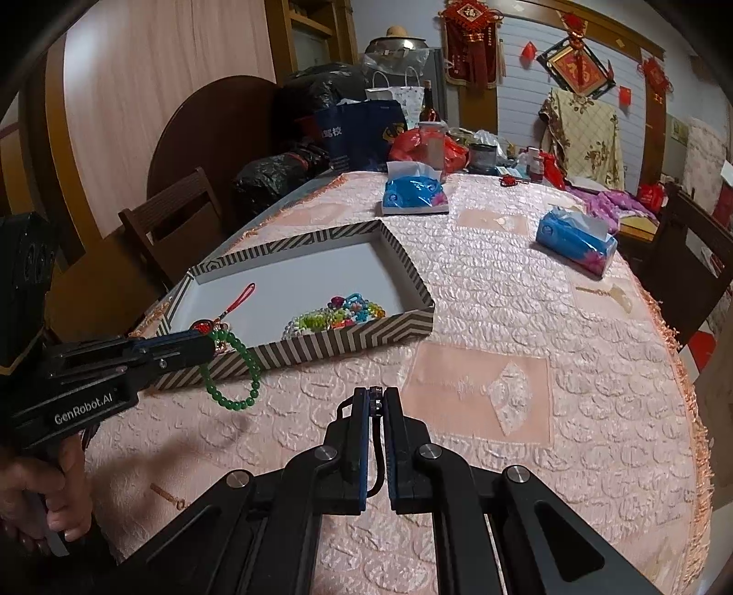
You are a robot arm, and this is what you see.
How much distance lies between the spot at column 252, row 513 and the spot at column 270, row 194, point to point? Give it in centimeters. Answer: 97.3 centimeters
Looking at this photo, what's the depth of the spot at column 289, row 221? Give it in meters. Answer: 0.567 meters
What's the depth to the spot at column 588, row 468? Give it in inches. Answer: 6.1 inches
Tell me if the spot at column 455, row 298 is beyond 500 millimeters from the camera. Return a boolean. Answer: false
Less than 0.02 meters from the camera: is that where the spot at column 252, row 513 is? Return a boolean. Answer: false
